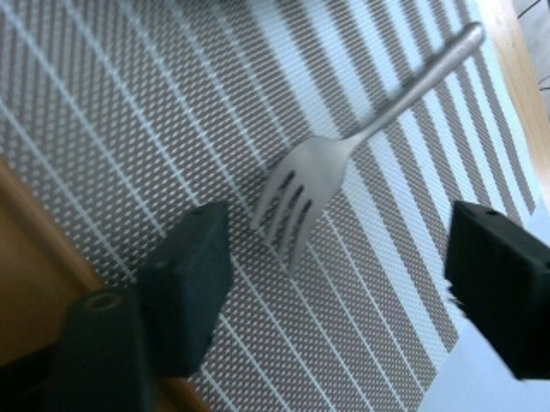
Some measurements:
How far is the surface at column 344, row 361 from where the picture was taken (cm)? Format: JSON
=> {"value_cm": 13.7}
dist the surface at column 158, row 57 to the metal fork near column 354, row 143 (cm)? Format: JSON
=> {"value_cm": 7.3}
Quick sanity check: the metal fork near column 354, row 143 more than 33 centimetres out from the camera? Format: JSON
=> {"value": false}
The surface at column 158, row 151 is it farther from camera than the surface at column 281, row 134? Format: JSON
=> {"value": false}
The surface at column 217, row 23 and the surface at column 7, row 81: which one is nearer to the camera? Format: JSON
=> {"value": "surface at column 7, row 81"}
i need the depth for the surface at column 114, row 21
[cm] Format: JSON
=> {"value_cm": 9.7}
